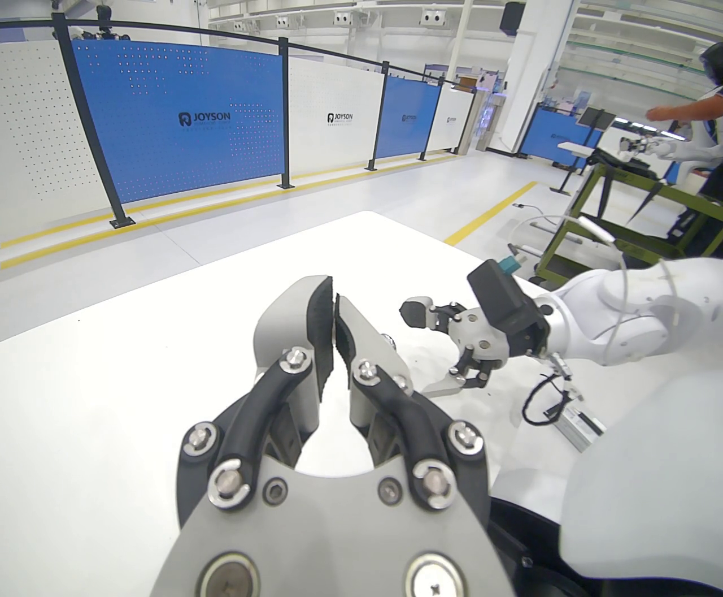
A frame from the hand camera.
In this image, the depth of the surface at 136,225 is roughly 179 cm.
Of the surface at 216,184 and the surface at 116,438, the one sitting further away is the surface at 216,184.
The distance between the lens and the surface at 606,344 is 27 cm.
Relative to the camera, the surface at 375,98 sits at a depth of 313 cm.
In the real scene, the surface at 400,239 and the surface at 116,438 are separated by 69 cm, point to point.
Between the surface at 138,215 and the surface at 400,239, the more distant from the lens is the surface at 138,215.
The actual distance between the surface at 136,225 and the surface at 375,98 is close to 294 cm.
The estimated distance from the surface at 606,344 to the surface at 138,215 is 247 cm.
